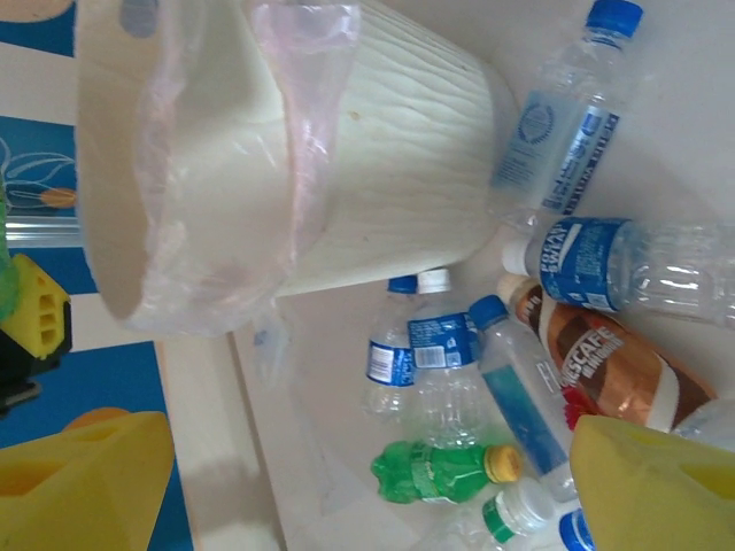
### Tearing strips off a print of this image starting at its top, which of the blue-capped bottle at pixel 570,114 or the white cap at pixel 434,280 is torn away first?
the blue-capped bottle

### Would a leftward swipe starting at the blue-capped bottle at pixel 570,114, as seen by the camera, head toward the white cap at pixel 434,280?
yes

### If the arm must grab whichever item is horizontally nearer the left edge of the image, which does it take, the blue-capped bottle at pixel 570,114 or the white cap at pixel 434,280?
the white cap

